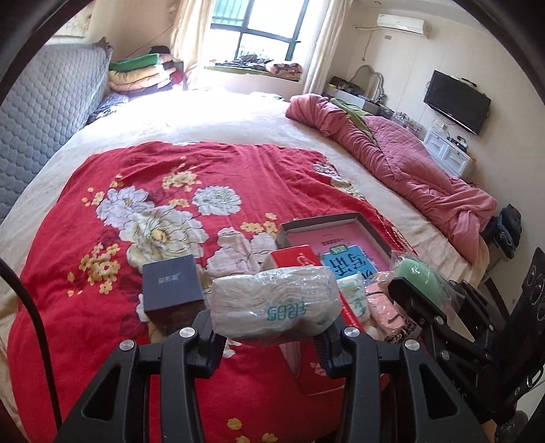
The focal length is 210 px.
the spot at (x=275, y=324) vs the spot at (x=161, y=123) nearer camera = The spot at (x=275, y=324)
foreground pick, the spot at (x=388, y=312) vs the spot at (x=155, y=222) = The spot at (x=388, y=312)
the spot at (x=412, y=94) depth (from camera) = 171 centimetres
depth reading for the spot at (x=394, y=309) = 26 centimetres
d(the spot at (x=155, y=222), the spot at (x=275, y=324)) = 37 centimetres
